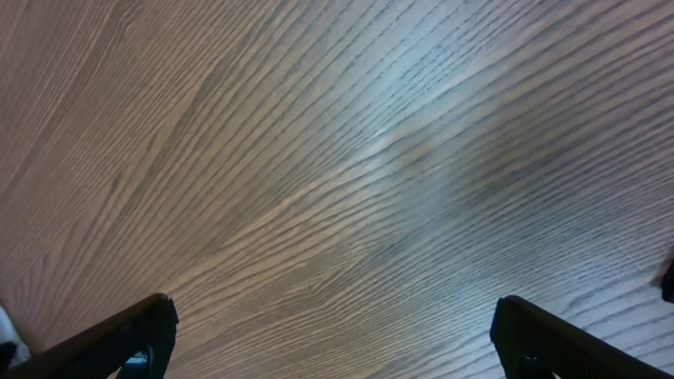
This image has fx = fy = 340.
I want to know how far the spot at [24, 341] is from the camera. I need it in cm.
about 49.3 centimeters
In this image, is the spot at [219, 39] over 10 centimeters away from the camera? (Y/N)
Y
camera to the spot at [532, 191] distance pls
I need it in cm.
about 21.8 centimeters
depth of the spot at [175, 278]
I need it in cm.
about 35.2 centimeters
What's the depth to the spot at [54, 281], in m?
about 0.430 meters
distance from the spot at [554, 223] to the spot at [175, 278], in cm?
about 34.1 centimeters
